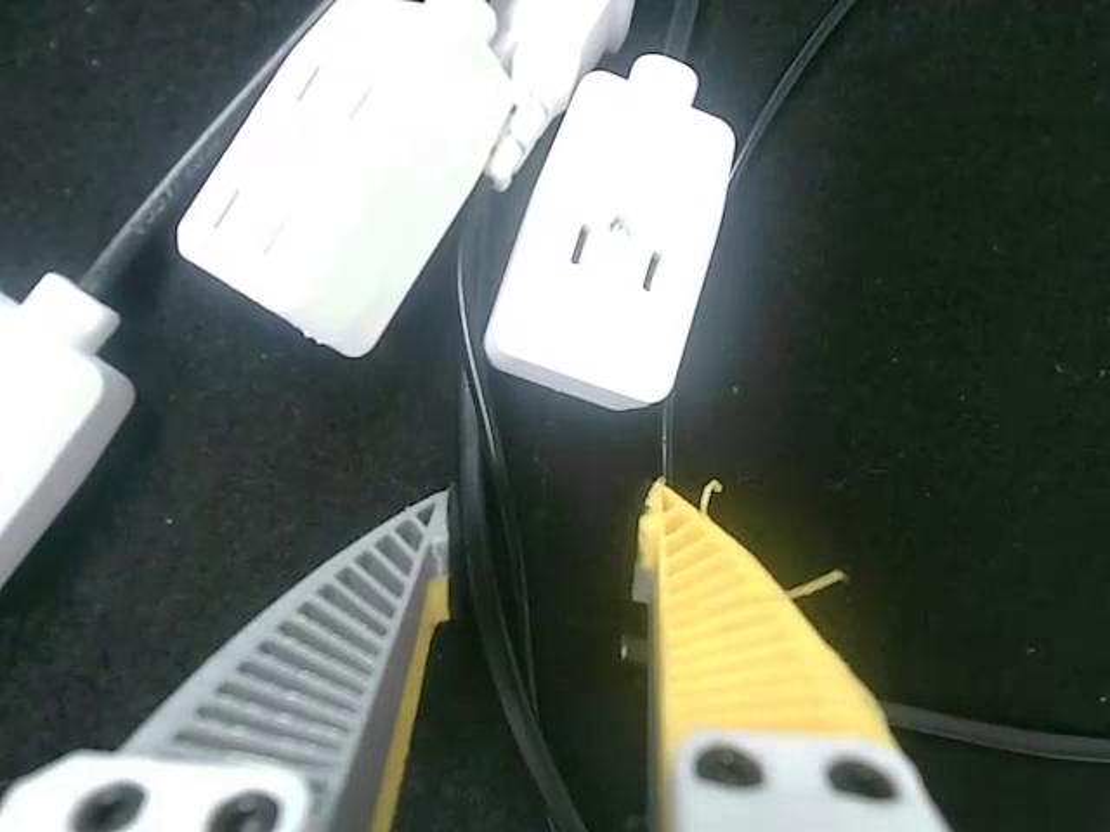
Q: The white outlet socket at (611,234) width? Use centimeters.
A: 3.1 centimeters wide.
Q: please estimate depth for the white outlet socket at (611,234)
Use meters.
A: Roughly 0.126 meters.
